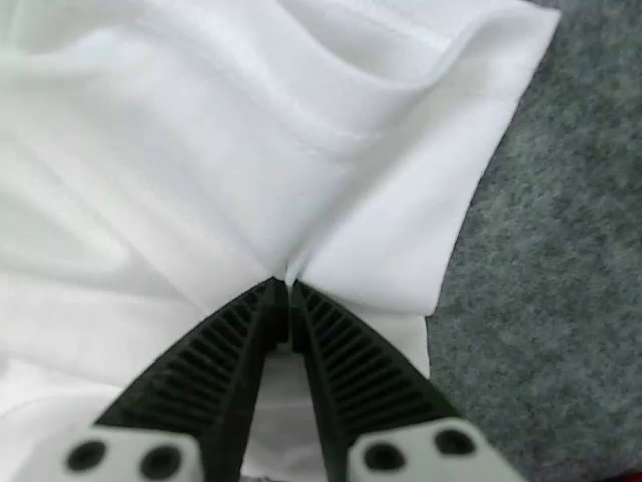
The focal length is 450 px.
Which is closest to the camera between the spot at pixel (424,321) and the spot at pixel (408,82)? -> The spot at pixel (408,82)
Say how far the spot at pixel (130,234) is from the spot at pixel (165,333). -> 3.0 centimeters
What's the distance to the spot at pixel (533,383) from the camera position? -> 13.7 centimeters
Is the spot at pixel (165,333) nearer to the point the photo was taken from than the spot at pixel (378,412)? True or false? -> False
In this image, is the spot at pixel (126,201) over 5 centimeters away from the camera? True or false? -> True
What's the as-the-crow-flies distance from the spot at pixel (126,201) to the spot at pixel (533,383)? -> 12.5 centimeters
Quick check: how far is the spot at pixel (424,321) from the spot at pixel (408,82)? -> 6.4 centimeters
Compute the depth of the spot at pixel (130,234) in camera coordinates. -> 11.3 centimeters
